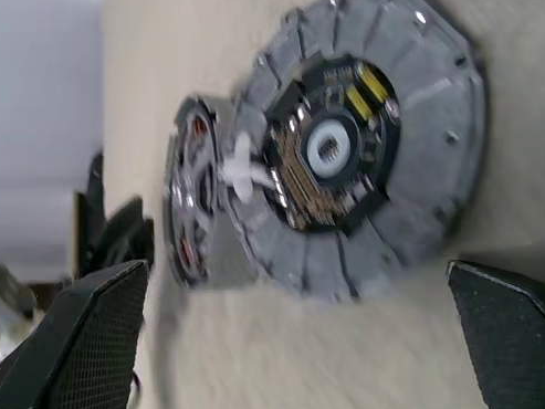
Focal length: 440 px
* **camera depth of the grey notched disc at 359,139:** 11.7 cm
* **farther item, the point at 344,388 vs the point at 463,407:** the point at 344,388
* **farthest of the point at 432,6 and the point at 300,170:** the point at 300,170
* **further back: the point at 416,251 or the point at 240,368:** the point at 240,368
* **distance from camera to the point at 446,208:** 10.1 cm
